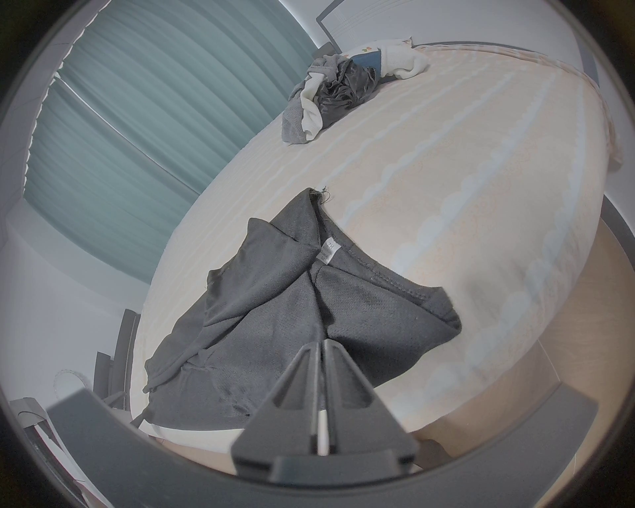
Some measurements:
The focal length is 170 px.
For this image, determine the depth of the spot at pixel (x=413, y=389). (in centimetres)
7.6
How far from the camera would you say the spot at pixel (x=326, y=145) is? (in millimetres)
276
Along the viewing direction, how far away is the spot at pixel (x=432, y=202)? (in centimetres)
12.0
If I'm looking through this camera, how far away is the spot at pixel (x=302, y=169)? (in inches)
10.9
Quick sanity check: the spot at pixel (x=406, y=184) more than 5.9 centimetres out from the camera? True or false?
True
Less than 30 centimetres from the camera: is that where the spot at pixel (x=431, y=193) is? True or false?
True
